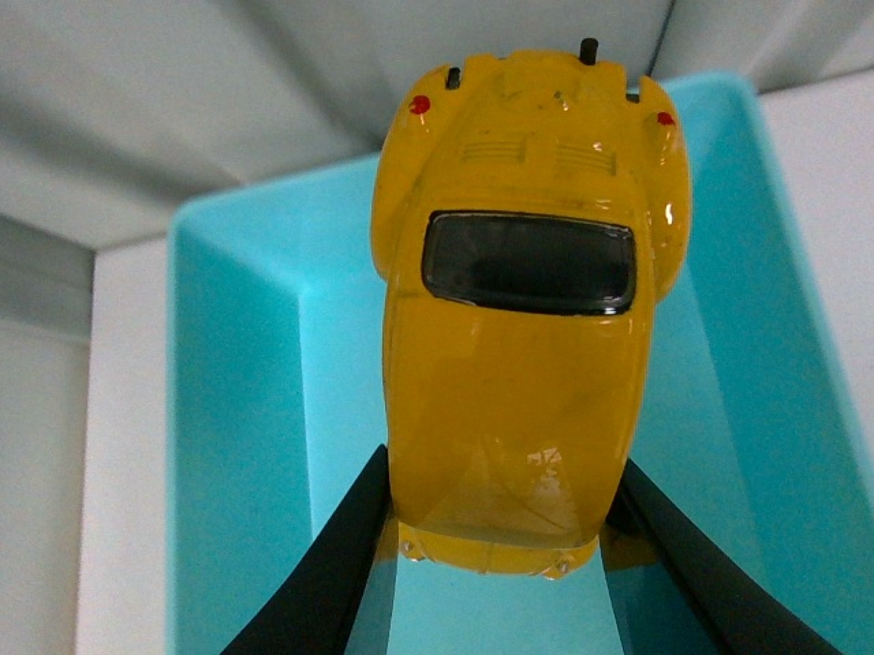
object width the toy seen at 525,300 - 3 cm
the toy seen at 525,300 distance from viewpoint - 7 cm
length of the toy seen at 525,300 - 8 cm
